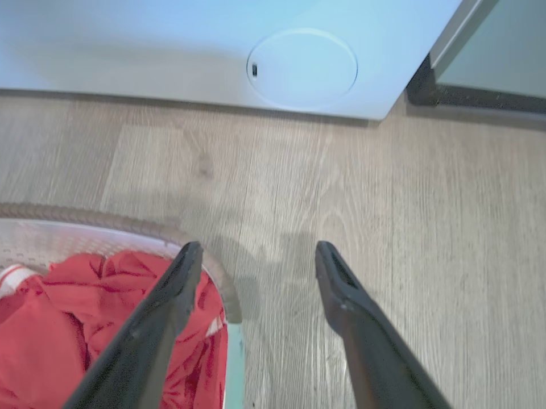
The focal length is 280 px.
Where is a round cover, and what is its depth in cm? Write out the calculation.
Position in the image: (302, 68)
Edge pixels: (248, 64), (356, 69)
Span in the image = sqrt((356 - 248)**2 + (69 - 64)**2) = 108 px
True span ~ 10.5 cm
Depth = focal length * true span / span in the image = 280 * 10.5 / 108 = 27.2 cm
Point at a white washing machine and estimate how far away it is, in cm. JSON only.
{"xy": [119, 51], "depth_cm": 28.1}
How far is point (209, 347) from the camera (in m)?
0.263
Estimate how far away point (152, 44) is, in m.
0.266
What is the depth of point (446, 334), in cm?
30.5
